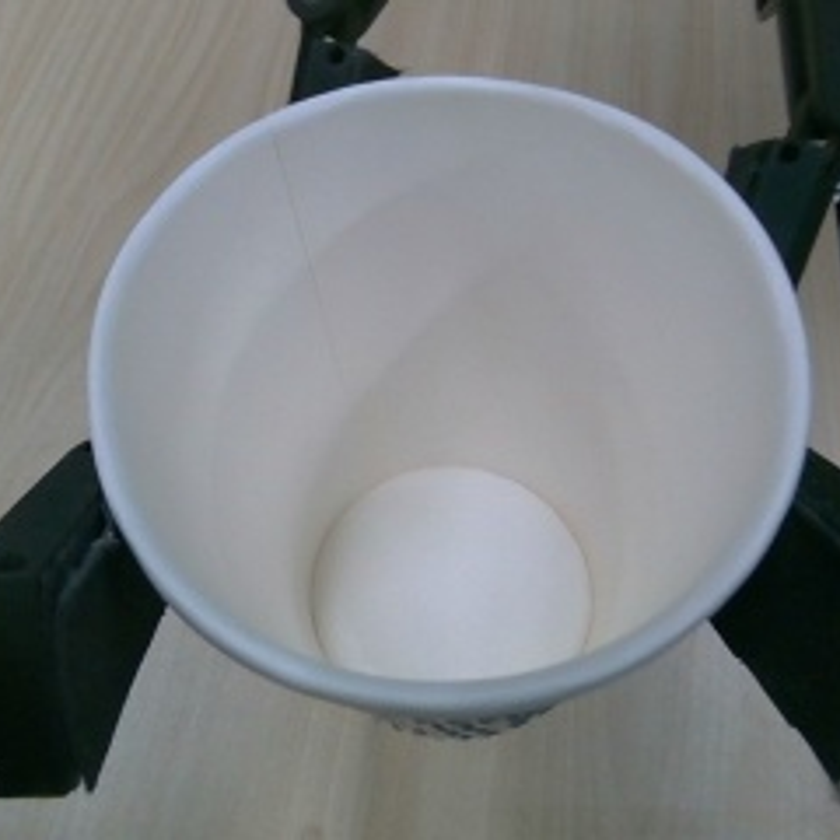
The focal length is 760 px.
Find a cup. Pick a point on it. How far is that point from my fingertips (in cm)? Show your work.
Where the fingertips would meet: at (422, 470), depth ≈ 11.4 cm
Cup: at (453, 376), depth ≈ 12.9 cm
Ahead = object depth - fingertip depth = 12.9 - 11.4 = 1.5 cm
Right of the fingertips ≈ 0.7 cm
Down from the fingertips ≈ -1.5 cm
Total distance = √(ahead² + right² + down²) = √(1.5² + 0.7² + (-1.5)²) = 2.2 cm
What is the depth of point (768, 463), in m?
0.069
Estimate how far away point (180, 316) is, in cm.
8.7
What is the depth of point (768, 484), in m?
0.068
